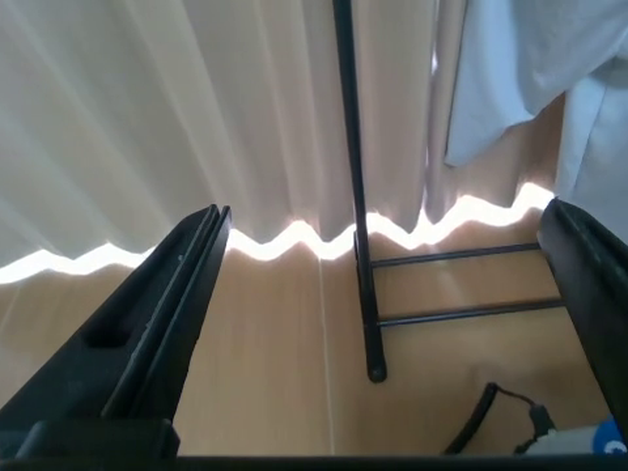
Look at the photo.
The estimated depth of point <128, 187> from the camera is 889 mm.
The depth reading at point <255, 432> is 838 mm.
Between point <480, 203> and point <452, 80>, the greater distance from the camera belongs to point <480, 203>.
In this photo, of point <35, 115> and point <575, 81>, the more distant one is point <35, 115>.
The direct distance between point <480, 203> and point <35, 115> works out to 909 mm.
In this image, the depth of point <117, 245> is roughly 1052 mm.
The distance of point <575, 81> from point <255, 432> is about 806 mm.
